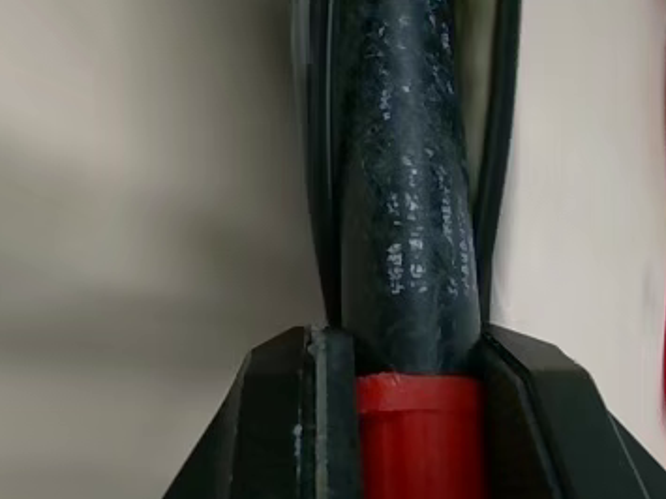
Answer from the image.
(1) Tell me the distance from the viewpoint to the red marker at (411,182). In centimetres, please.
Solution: Approximately 9.7 cm.
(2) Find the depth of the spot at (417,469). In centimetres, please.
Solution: It's about 7.9 cm away.
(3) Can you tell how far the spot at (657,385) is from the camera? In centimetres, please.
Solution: Approximately 44.8 cm.
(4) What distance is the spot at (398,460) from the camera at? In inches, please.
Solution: I'd estimate 3.1 in.
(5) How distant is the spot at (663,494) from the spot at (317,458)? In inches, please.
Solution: About 1.2 in.
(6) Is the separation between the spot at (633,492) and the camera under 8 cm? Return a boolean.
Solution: True
